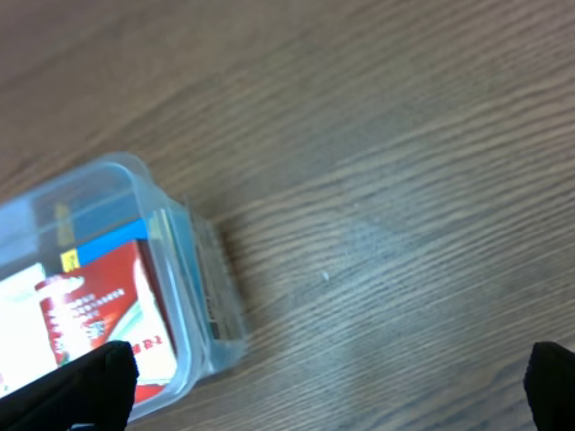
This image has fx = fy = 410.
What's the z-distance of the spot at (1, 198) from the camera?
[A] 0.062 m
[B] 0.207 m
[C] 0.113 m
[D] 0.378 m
D
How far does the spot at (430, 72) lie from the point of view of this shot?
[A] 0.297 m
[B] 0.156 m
A
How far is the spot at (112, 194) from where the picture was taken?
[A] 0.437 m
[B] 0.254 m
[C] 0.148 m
B
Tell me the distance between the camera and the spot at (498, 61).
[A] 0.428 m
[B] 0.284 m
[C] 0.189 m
B
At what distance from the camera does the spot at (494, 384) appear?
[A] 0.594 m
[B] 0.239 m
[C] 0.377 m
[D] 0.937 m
B
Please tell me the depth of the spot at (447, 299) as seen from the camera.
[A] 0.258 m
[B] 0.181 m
A
